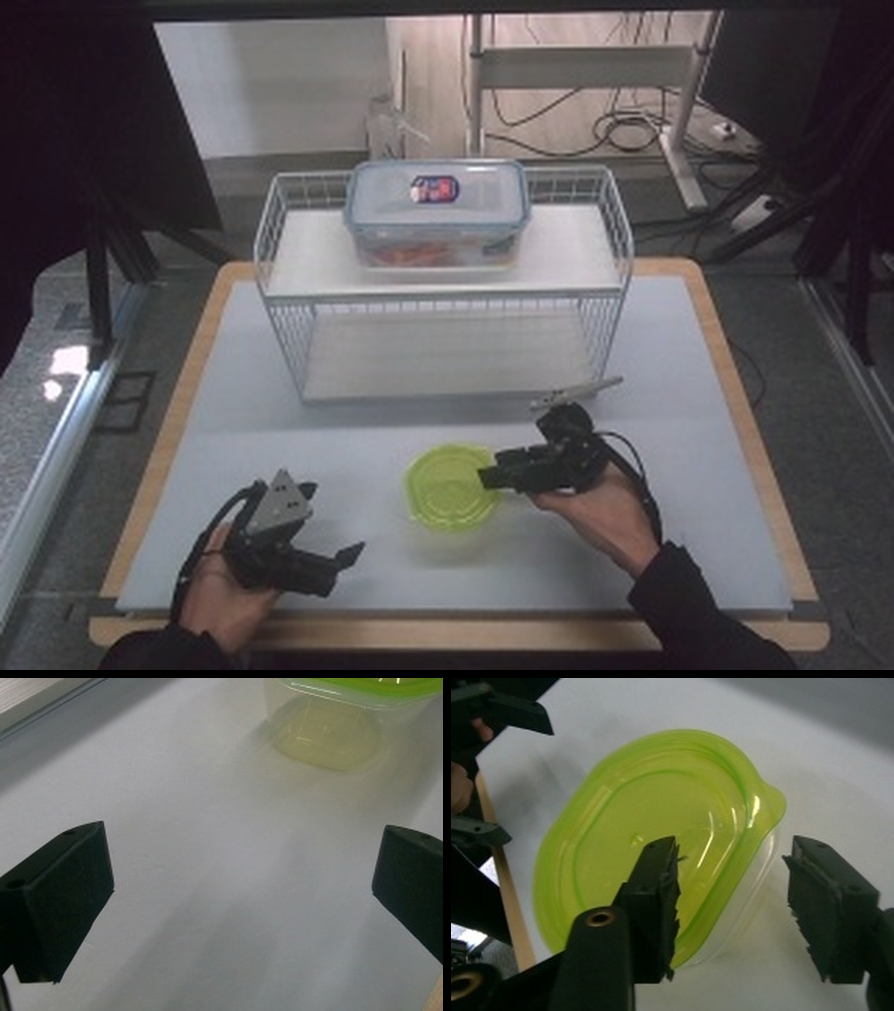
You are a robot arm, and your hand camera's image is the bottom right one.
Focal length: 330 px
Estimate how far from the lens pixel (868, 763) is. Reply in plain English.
Approximately 15.6cm.
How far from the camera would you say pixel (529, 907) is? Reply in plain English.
24.9cm or so.
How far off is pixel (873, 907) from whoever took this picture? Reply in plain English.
It's roughly 6.7cm from the lens.
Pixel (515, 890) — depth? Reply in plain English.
It's about 26.5cm away.
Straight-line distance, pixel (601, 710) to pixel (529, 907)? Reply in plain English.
I get 18.9cm.
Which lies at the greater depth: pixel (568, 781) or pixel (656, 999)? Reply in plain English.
Pixel (568, 781), by depth.
